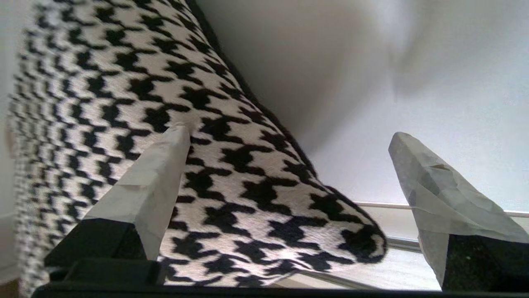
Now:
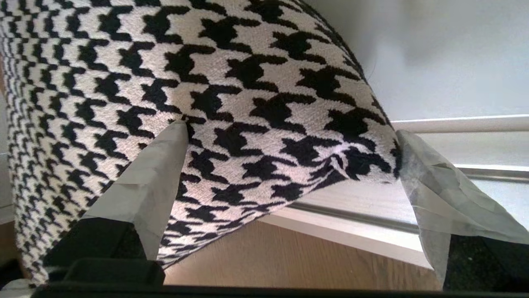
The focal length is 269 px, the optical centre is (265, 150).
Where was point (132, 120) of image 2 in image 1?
moved
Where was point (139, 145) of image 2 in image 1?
hidden
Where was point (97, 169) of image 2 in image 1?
hidden
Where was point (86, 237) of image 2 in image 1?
on the gripper
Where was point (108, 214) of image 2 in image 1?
on the gripper
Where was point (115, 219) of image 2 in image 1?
on the gripper
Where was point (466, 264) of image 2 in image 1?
on the gripper
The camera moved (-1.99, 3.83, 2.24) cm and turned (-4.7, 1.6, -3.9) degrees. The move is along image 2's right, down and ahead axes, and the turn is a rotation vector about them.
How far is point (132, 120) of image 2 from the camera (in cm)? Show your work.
Same point in image 1: it moved, so can't triangulate
Depth by eye ≈ 14.6 cm
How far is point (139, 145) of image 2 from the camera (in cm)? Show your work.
Same point in image 1: hidden, so can't triangulate
Depth by eye ≈ 14.8 cm
